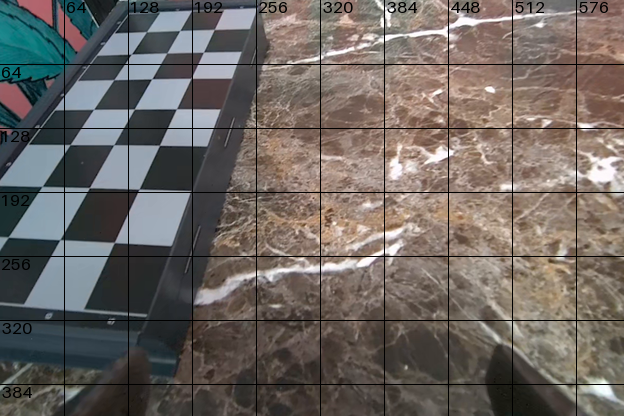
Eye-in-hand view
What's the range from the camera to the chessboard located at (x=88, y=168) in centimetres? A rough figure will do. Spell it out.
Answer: eighteen centimetres
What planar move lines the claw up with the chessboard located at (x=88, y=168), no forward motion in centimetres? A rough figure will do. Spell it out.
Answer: left twelve centimetres / up one centimetre
